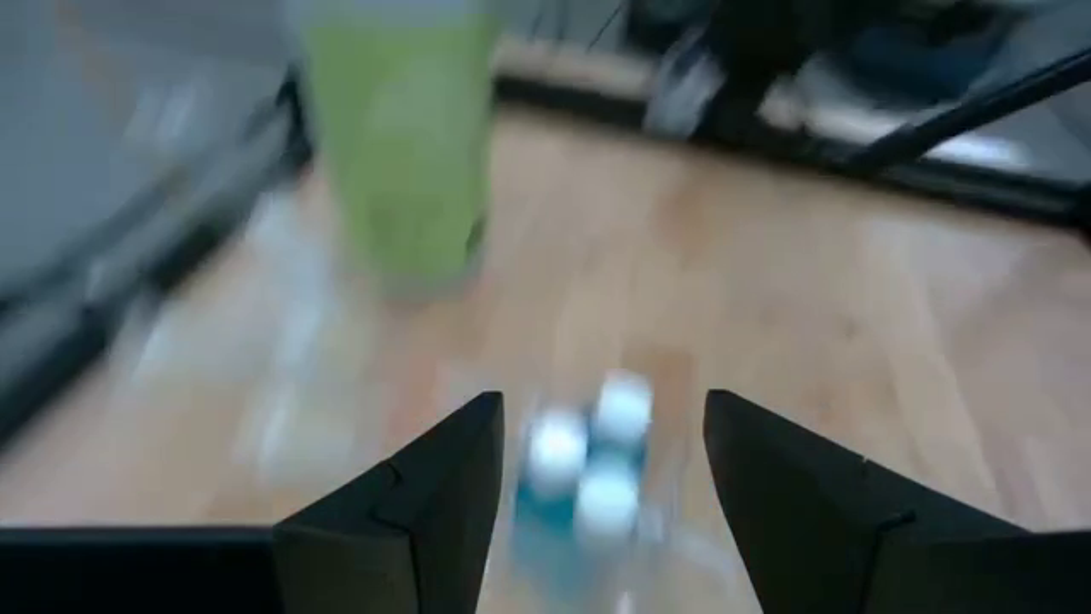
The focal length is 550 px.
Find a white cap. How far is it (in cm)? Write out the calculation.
Location: (623, 410)
Endpoints: (599, 400), (650, 415)
Size in the image = sqrt((650 - 599)^2 + (415 - 400)^2) = 53 px
Actual size: about 2.1 cm
Depth = focal length * actual size / size in the image = 550 * 2.1 / 53 = 21.8 cm
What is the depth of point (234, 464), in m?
0.289
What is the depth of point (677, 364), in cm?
36.3
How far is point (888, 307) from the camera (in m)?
0.422
